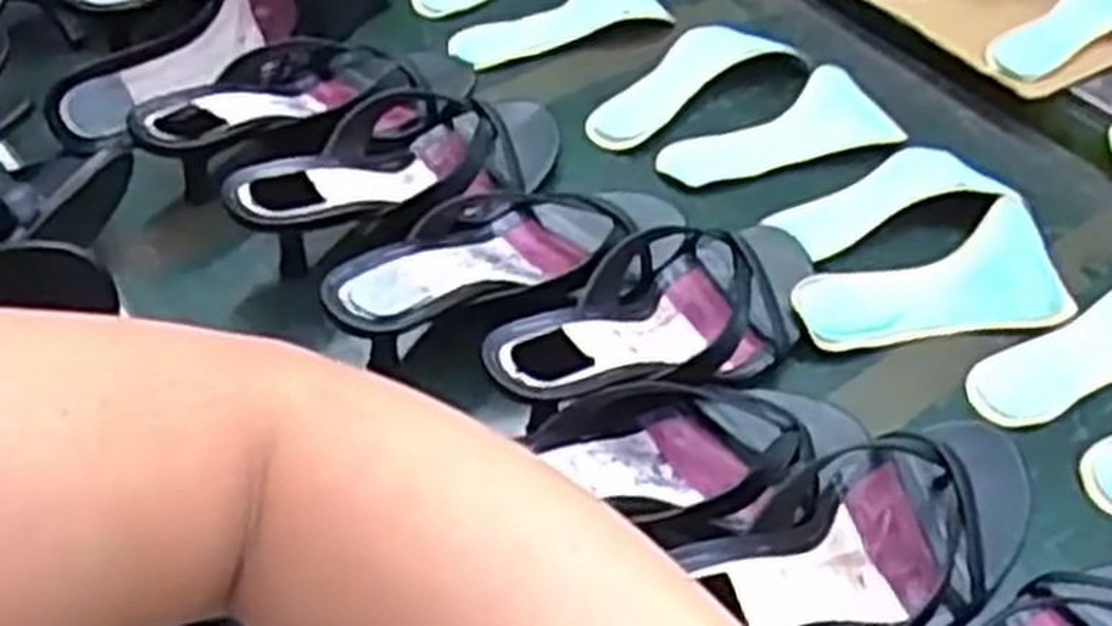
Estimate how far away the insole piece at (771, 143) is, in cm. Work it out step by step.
Opposite edges: (654, 165), (885, 110)
Real size ≈ 16.5 cm
Apparent size = √((885 − 654)² + (165 − 110)²) = 237 px
Focal length ≈ 1150 px
Depth = focal length × real size ÷ apparent size = 1150 × 16.5 ÷ 237 = 80.1 cm
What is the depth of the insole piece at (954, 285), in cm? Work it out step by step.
Opposite edges: (814, 342), (1046, 245)
Real size ≈ 14.9 cm
Apparent size = √((1046 − 814)² + (342 − 245)²) = 251 px
Depth = focal length × real size ÷ apparent size = 1150 × 14.9 ÷ 251 = 68.3 cm
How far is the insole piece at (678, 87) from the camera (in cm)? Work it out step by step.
Opposite edges: (592, 142), (778, 42)
Real size ≈ 15.2 cm
Apparent size = √((778 − 592)² + (142 − 42)²) = 211 px
Depth = focal length × real size ÷ apparent size = 1150 × 15.2 ÷ 211 = 82.8 cm
